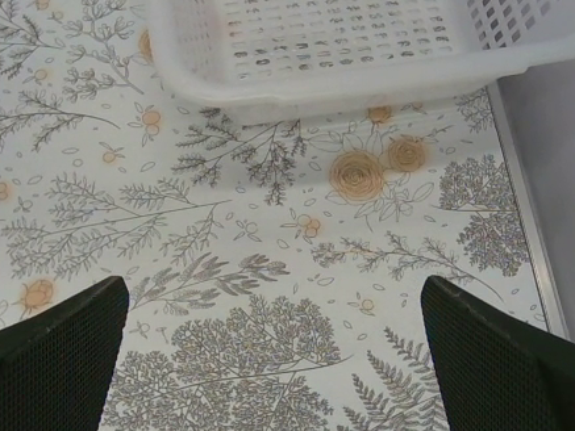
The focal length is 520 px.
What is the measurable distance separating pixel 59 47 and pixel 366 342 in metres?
0.318

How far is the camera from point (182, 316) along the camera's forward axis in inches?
13.33

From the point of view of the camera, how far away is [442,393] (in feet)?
0.436

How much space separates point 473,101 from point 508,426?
34.5 cm

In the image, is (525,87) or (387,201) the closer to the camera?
(387,201)

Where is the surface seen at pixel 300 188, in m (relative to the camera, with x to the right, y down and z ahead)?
(0.009, -0.019, 0.370)

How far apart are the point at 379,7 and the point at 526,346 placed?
0.381m

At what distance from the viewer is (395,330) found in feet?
1.124

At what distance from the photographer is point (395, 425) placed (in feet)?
1.064

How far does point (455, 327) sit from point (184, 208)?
26.6 centimetres

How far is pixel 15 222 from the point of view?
13.88 inches

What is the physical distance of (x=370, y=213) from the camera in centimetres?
36.7

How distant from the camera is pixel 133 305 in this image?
33.9 cm

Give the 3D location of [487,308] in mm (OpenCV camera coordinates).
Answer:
(45, 21, 116)

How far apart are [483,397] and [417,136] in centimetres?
30.3

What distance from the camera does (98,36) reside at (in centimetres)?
40.1

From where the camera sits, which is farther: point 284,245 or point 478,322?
point 284,245

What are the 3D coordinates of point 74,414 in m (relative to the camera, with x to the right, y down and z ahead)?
(-0.046, 0.043, 0.110)

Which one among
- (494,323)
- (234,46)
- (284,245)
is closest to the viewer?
(494,323)

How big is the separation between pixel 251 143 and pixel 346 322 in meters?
0.144

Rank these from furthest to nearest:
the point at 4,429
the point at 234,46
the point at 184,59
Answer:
the point at 234,46, the point at 184,59, the point at 4,429

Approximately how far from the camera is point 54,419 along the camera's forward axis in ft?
0.327

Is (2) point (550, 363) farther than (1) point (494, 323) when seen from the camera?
No
